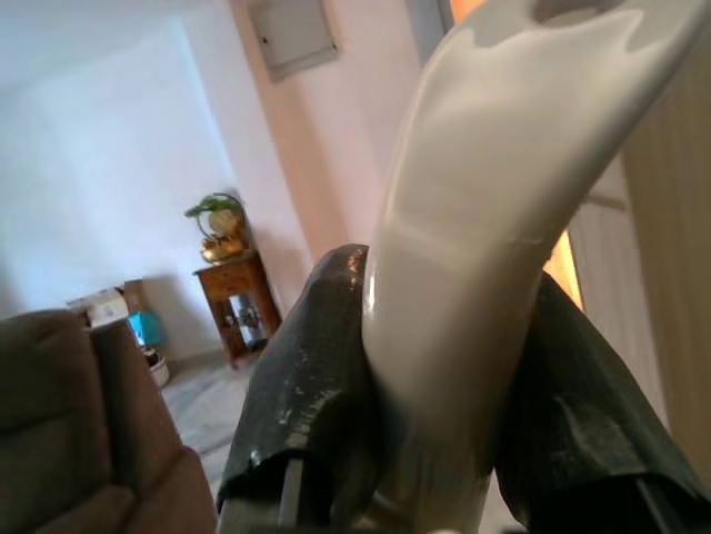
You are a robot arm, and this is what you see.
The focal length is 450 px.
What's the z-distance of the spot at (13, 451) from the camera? Around 897 mm
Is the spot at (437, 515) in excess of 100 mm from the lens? No
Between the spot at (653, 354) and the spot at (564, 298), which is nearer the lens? The spot at (564, 298)
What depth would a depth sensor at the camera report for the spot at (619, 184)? Around 934 mm
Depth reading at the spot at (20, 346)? Around 903 mm
